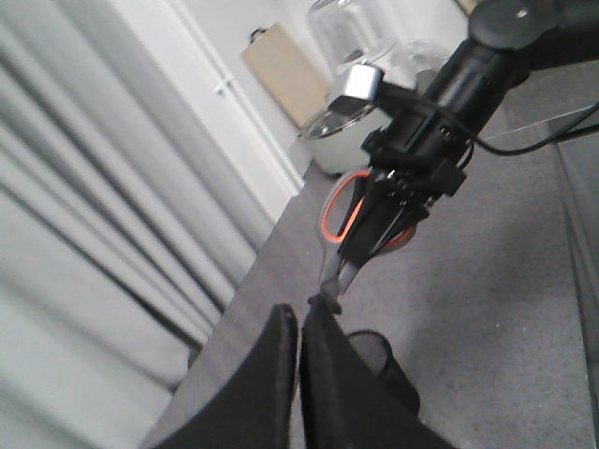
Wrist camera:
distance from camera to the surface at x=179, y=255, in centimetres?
89 cm
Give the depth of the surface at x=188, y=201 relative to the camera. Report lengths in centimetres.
93 cm
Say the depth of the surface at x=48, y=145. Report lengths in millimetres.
707 mm
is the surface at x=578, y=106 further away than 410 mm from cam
Yep
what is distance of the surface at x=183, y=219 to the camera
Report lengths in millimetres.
925 mm
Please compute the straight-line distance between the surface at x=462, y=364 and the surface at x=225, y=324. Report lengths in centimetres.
47 cm
